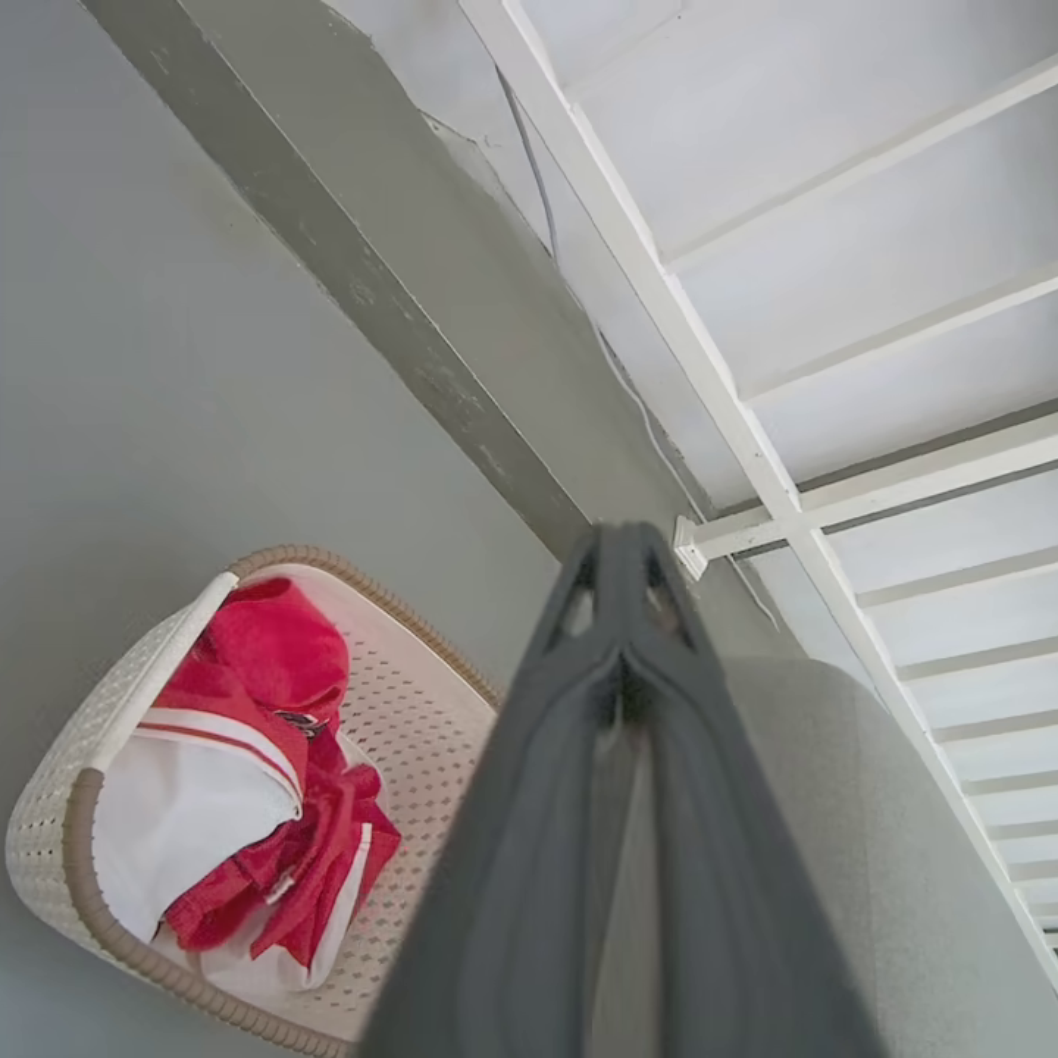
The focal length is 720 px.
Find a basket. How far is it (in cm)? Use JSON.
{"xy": [419, 714], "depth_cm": 53.8}
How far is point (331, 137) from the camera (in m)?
0.66
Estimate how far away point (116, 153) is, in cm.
55.1
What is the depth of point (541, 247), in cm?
96.3
